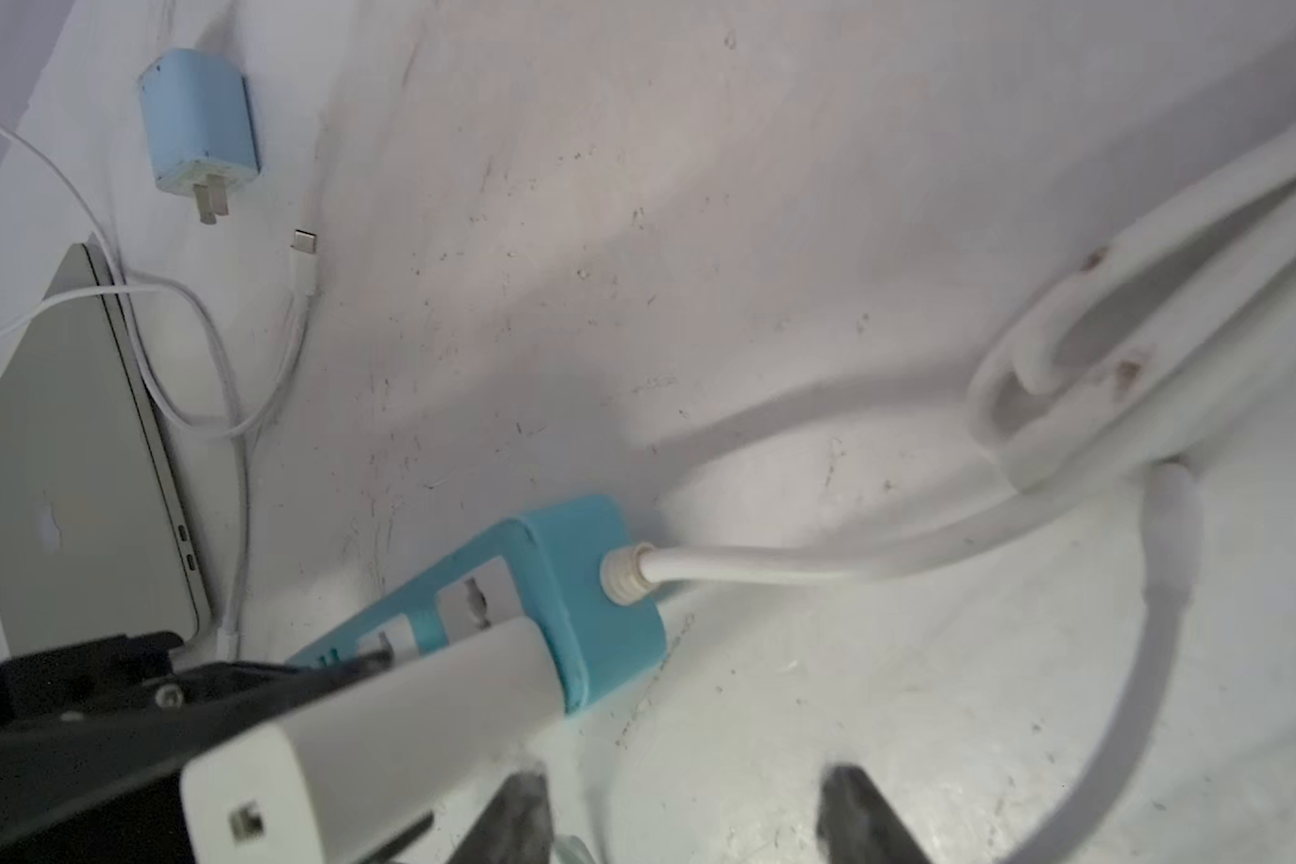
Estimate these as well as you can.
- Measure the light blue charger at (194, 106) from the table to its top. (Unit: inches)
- 1.1 inches
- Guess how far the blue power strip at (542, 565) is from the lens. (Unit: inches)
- 6.1 inches
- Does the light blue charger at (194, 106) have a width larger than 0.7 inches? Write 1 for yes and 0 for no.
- 1
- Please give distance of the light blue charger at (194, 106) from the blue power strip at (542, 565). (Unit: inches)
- 9.7 inches
